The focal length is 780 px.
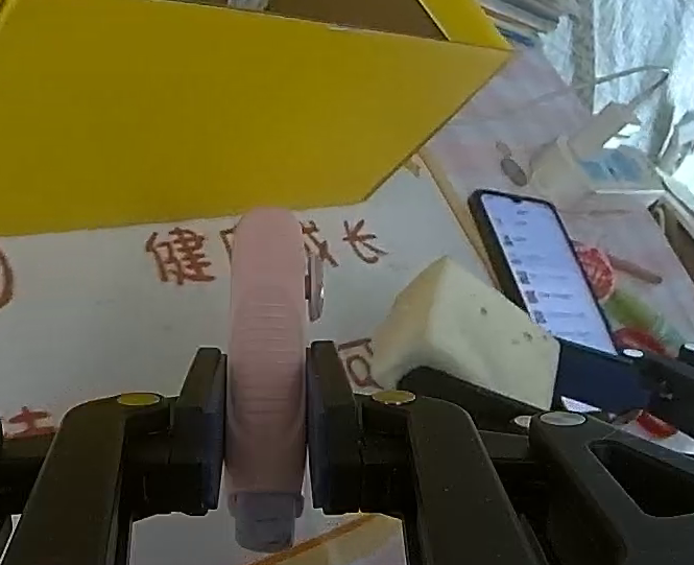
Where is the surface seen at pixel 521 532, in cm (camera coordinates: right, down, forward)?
(1.7, 2.5, 7.4)

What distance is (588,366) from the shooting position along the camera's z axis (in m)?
0.252

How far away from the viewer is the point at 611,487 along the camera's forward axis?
8.0 centimetres

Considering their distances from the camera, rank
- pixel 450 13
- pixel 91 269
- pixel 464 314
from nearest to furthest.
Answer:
pixel 464 314, pixel 91 269, pixel 450 13

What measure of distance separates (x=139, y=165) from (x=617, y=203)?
449 millimetres

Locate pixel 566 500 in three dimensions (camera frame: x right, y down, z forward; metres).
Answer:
(0.025, 0.025, 0.084)

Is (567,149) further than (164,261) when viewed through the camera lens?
Yes

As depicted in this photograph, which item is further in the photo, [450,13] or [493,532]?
[450,13]

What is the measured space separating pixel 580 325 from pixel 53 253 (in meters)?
0.317

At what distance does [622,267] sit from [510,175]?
0.377 feet

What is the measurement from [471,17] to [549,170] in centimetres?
23.4

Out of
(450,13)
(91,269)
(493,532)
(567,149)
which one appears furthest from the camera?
(567,149)

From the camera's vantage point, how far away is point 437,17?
14.09 inches

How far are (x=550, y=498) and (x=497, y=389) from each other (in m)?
0.140

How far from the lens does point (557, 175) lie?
55.6 centimetres

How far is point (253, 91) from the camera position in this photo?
26.0 centimetres

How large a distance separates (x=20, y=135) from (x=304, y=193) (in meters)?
0.166

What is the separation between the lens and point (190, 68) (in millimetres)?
230

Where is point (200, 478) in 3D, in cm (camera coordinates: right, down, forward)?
(-1.9, 2.6, 9.9)

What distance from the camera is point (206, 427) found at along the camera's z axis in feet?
0.343

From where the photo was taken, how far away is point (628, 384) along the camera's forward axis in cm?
24.3

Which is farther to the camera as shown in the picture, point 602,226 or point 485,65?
point 602,226

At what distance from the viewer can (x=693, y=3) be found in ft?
5.021
